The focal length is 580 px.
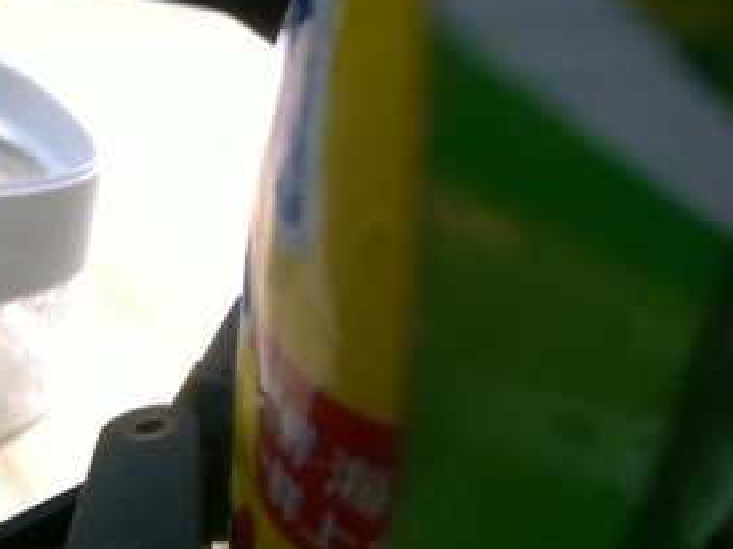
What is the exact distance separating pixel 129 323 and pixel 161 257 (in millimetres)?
55

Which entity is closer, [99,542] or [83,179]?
[99,542]

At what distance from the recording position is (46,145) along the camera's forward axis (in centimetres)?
17.0

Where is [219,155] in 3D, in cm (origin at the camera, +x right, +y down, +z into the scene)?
(-10.5, -8.5, 41.6)

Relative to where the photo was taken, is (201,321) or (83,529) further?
(201,321)

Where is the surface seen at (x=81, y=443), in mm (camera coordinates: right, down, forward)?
(-101, 60, 202)

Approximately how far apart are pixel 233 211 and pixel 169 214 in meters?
0.044

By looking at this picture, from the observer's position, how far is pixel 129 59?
18.98 inches

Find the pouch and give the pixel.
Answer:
(489, 286)

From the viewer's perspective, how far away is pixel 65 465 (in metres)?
0.193

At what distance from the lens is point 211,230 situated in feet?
1.108

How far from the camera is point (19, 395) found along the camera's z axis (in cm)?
20.6

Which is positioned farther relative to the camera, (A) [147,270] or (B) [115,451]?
(A) [147,270]

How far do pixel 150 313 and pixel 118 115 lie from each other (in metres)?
0.199

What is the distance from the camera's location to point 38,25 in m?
0.462

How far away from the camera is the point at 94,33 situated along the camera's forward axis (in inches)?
19.54

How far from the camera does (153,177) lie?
0.359 meters

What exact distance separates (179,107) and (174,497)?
1.431 feet
